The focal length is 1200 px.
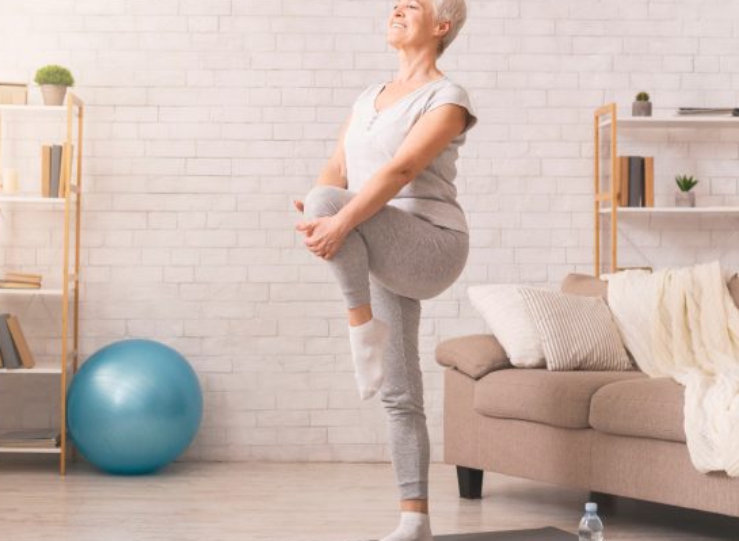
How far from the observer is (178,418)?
4820mm

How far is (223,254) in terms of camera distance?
17.6 ft

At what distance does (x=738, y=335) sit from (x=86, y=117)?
2.94 metres

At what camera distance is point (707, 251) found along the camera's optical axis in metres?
5.47

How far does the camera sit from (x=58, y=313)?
5.35 m

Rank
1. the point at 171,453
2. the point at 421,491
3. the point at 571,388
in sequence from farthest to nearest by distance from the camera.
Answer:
1. the point at 171,453
2. the point at 571,388
3. the point at 421,491

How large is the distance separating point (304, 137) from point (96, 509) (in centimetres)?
199

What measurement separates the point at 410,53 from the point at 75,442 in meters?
2.51

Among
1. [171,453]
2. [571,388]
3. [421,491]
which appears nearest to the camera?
[421,491]

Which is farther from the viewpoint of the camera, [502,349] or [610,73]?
[610,73]

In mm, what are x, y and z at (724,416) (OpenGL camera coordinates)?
(994, -410, -3345)

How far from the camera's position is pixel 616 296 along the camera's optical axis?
14.8 ft

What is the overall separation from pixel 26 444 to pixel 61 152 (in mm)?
1217

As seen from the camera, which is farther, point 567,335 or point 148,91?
point 148,91

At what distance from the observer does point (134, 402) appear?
4712 millimetres

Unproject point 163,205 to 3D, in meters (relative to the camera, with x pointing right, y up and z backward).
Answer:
(-0.92, 0.29, -5.36)

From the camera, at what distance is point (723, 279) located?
14.6 ft

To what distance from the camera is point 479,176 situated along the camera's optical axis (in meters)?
5.41

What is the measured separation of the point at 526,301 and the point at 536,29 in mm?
1642

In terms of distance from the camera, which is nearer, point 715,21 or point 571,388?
point 571,388

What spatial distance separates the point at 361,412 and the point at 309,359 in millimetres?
329

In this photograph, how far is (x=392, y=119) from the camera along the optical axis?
10.5 ft

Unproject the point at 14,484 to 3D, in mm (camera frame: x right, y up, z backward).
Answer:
(-1370, -826, -4666)
